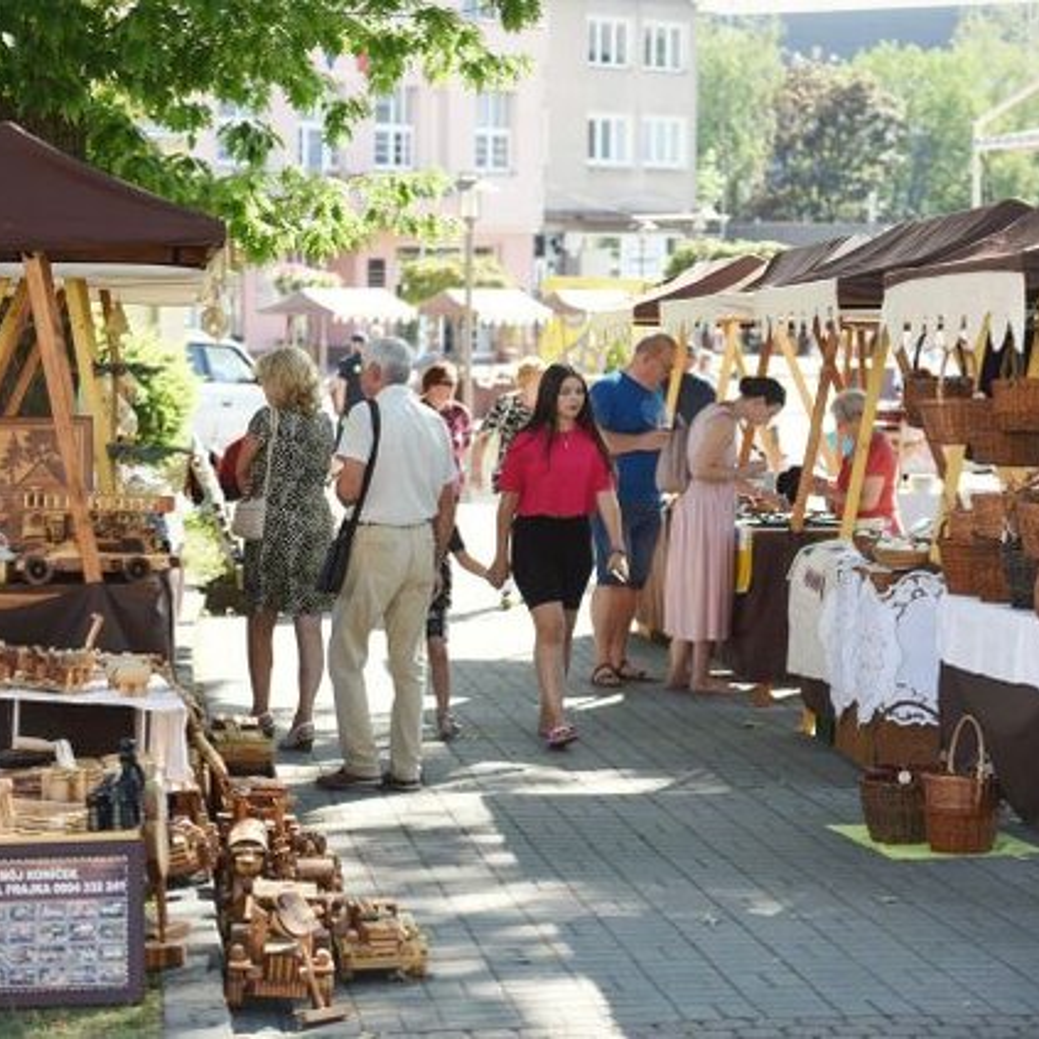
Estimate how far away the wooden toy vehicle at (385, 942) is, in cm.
820.3
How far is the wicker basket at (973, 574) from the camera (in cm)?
1068.0
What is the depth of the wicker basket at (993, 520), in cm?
1078.9
